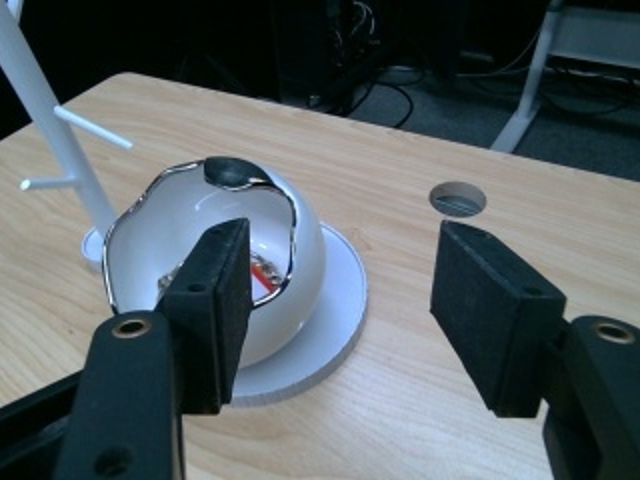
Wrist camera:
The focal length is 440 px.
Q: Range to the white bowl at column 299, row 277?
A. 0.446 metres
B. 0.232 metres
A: B
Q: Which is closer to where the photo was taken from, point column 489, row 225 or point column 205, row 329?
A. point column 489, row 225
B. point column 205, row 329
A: B
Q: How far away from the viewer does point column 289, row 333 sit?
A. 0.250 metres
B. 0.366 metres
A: A
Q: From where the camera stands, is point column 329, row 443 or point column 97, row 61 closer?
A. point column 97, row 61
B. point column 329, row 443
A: B
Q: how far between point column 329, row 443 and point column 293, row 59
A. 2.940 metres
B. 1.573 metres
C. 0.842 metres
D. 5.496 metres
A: B
